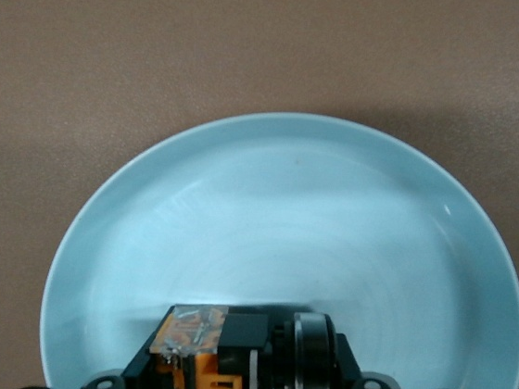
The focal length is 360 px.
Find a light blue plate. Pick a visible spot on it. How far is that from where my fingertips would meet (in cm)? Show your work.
Where the fingertips would meet: at (248, 360), depth ≈ 16.4 cm
Light blue plate: at (318, 211), depth ≈ 13.7 cm
Forward = object depth - fingertip depth = 13.7 - 16.4 = -2.7 cm
Right of the fingertips ≈ 2.8 cm
Down from the fingertips ≈ -6.7 cm
Distance = √(forward² + right² + down²) = √((-2.7)² + 2.8² + (-6.7)²) = 7.7 cm
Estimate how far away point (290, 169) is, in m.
0.132
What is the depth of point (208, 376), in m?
0.119
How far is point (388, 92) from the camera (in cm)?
13.5
